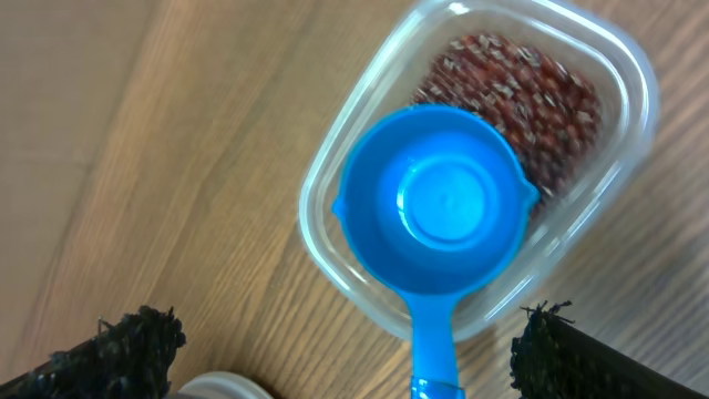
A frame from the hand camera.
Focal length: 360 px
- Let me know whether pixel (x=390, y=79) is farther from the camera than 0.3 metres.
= no
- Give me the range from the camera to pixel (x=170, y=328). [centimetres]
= 9.4
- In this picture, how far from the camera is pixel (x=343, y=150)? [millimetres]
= 189
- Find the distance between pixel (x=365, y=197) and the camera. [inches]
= 7.9
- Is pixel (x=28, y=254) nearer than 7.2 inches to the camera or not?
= no
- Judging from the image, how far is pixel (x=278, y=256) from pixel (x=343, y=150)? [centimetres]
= 13.9
